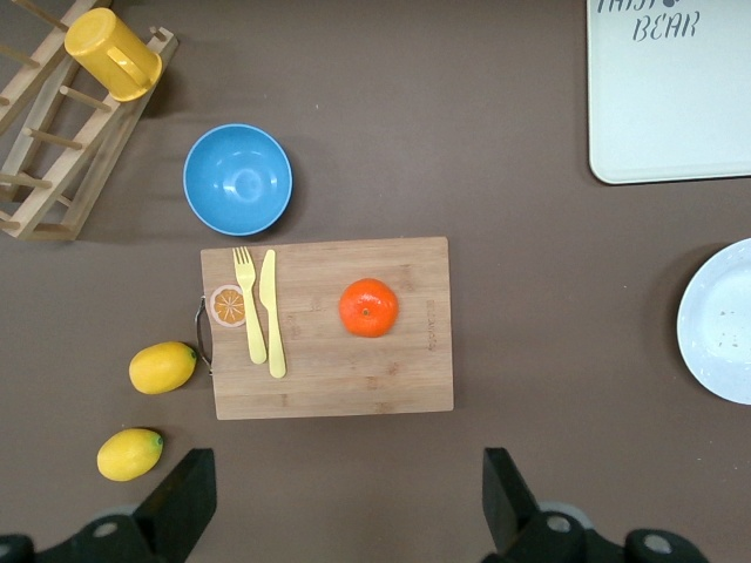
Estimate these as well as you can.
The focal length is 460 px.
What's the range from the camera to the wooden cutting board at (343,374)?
0.617 m
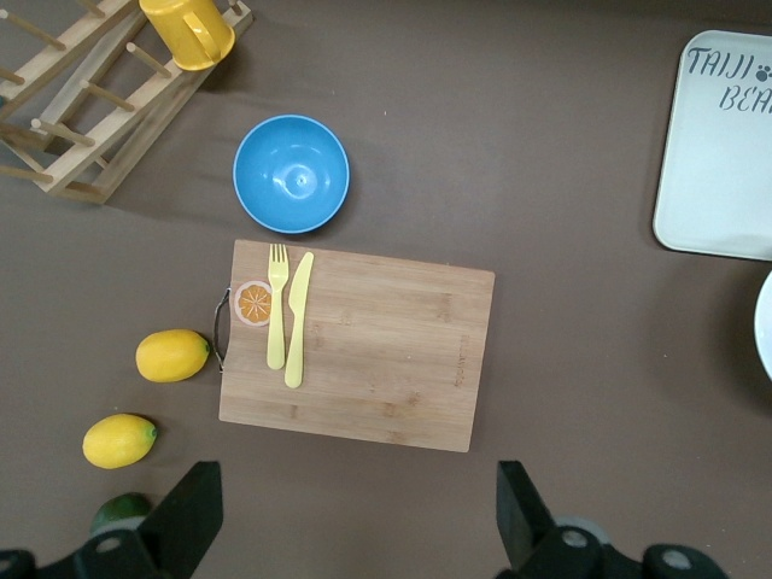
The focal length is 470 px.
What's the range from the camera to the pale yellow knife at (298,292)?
0.584 m
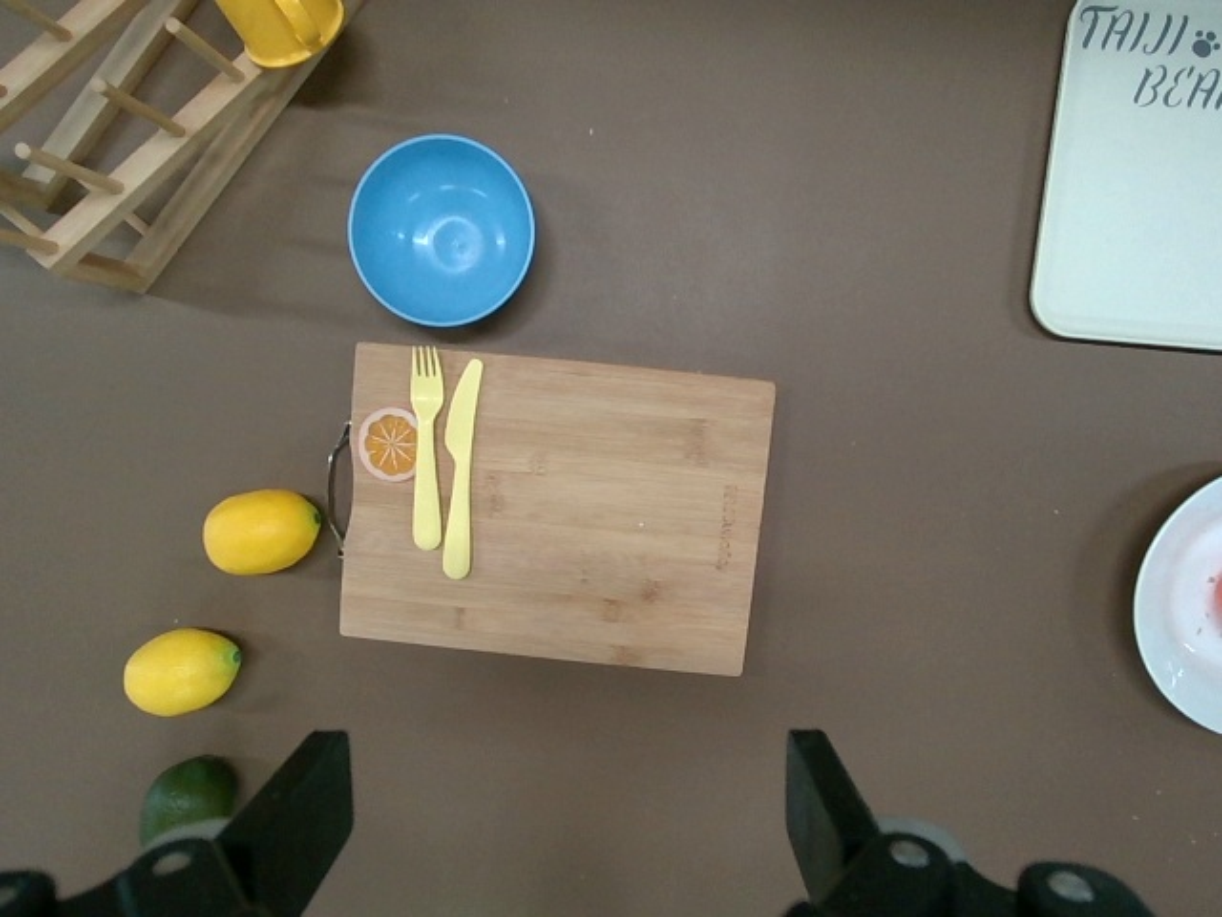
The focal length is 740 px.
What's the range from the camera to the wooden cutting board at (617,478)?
0.578 m
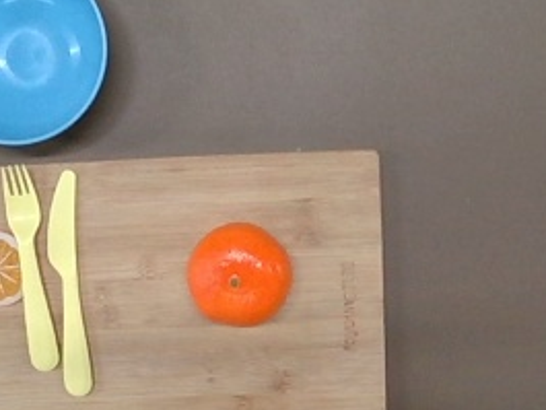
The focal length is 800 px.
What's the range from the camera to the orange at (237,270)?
0.553 m
